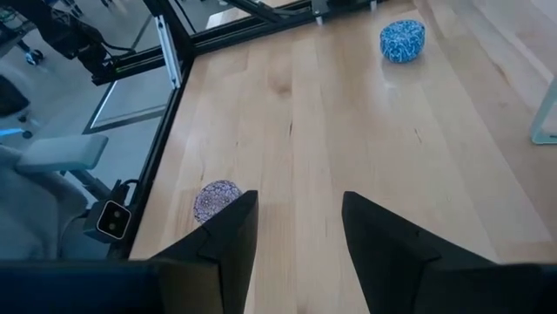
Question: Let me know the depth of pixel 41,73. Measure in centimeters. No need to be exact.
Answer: approx. 342 cm

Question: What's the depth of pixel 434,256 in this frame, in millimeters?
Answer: approx. 60 mm

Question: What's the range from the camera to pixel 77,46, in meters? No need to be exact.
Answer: approx. 0.64 m

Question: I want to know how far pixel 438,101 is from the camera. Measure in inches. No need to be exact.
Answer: approx. 15 in

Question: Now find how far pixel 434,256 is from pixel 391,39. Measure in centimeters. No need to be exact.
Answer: approx. 43 cm

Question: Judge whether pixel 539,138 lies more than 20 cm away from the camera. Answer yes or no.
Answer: yes

